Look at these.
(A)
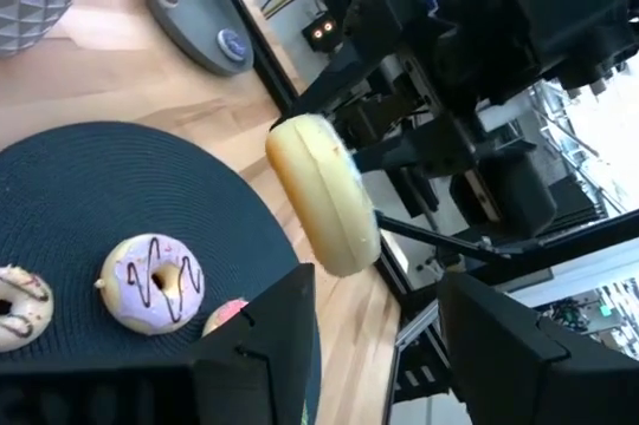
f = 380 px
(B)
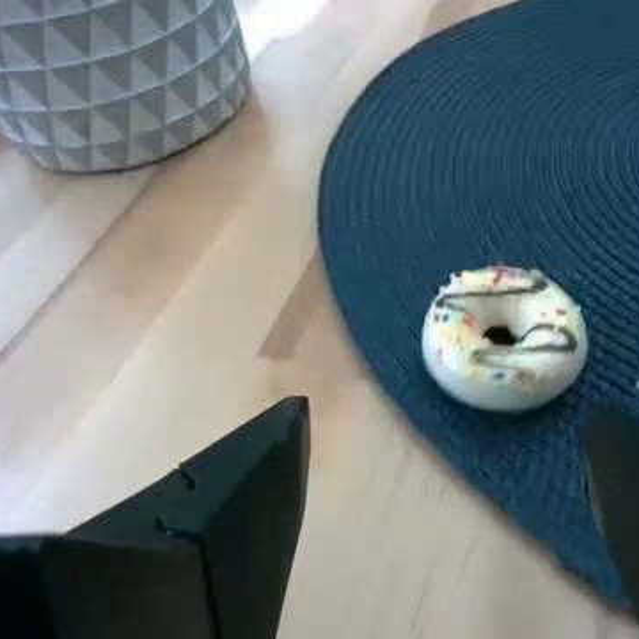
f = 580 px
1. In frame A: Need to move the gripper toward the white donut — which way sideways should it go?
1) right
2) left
2
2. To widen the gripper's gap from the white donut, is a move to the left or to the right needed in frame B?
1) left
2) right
1
